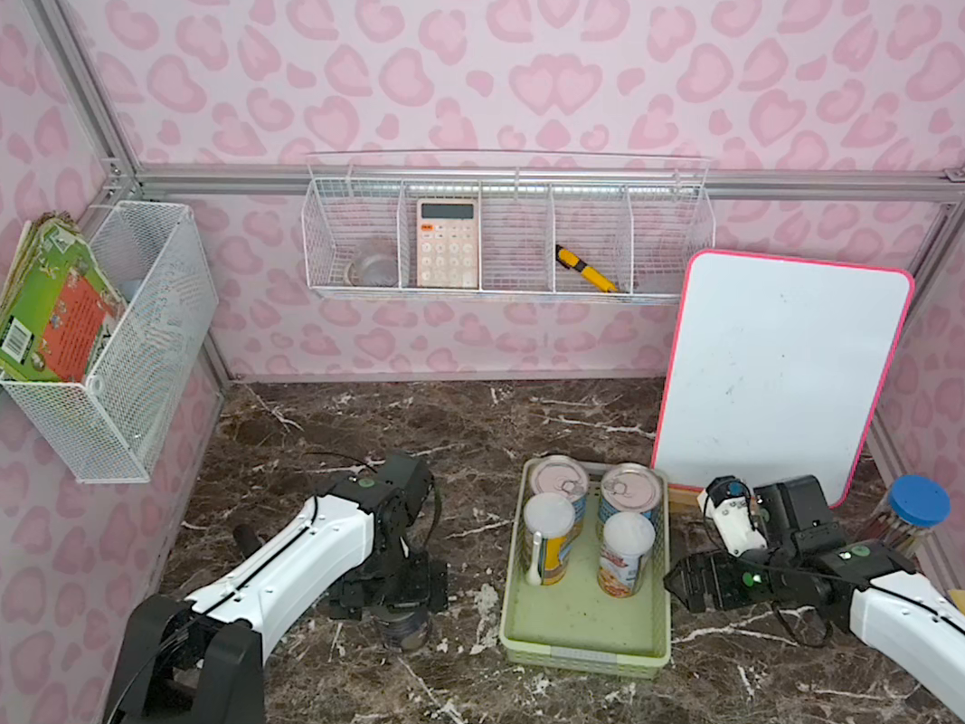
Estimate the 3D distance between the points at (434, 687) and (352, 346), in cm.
62.7
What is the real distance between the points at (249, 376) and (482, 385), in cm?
44.4
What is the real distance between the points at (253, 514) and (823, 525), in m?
0.809
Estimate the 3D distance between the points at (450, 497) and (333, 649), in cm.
28.5
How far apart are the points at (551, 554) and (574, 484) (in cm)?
10.9
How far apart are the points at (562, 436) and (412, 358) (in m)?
0.323
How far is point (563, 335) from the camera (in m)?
1.210
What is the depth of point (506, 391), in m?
1.215
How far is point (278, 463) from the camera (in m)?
1.117
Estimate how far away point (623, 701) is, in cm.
86.6
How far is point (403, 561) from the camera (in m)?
0.751
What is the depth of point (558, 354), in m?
1.238
